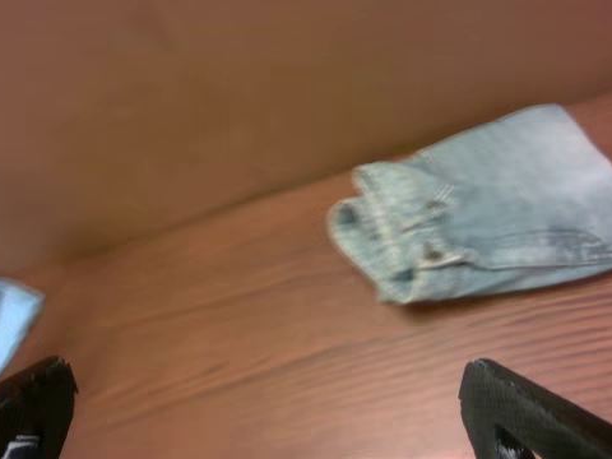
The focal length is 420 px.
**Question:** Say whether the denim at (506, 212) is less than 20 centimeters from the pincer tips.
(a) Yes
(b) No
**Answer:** b

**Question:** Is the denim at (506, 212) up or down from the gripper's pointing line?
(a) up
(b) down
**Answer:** b

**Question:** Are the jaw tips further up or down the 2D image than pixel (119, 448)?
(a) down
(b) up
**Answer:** b

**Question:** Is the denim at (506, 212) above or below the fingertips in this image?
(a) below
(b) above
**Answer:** b

